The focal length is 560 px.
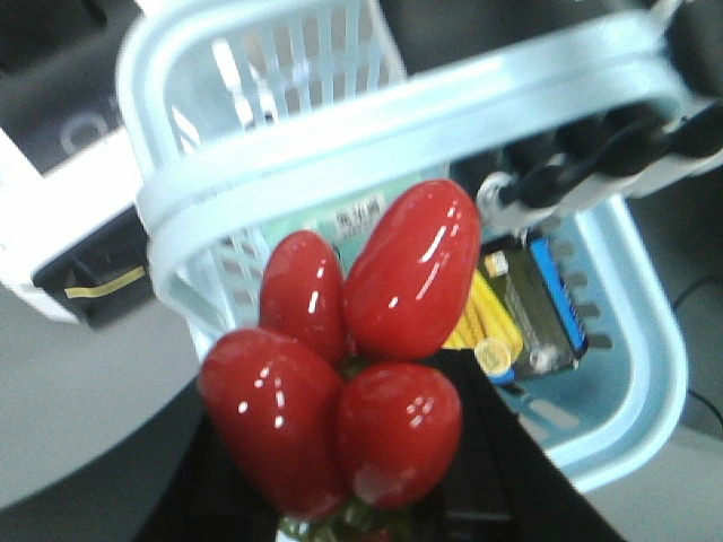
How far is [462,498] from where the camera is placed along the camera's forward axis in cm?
7.2

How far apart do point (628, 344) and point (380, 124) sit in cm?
18.8

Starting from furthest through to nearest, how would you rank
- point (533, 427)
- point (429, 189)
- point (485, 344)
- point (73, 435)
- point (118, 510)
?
1. point (73, 435)
2. point (533, 427)
3. point (485, 344)
4. point (429, 189)
5. point (118, 510)

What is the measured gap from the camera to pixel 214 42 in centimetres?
27.9

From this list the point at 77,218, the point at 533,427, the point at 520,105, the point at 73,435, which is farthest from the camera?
the point at 73,435

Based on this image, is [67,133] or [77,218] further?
[77,218]

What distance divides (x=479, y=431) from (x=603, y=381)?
23.6 centimetres

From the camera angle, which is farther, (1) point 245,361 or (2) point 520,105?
(2) point 520,105

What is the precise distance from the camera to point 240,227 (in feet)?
0.579

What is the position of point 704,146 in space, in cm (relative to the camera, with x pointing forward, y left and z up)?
(16.9, -10.8, 3.0)

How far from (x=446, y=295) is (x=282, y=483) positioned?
3.9cm

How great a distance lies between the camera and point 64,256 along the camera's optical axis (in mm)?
760

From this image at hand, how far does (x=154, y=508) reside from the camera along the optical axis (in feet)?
0.206

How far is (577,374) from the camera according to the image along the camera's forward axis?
296 mm

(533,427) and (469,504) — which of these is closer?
(469,504)

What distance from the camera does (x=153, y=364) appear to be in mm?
1007

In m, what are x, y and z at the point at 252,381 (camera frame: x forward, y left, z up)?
(0.078, 0.013, -0.019)

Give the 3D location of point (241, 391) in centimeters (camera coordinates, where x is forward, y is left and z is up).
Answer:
(7.8, 1.5, -2.0)

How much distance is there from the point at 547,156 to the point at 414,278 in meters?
0.125

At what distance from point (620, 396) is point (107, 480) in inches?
10.64

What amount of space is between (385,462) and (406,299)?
1.09 inches

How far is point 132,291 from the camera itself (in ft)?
2.843

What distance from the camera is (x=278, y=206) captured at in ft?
0.572
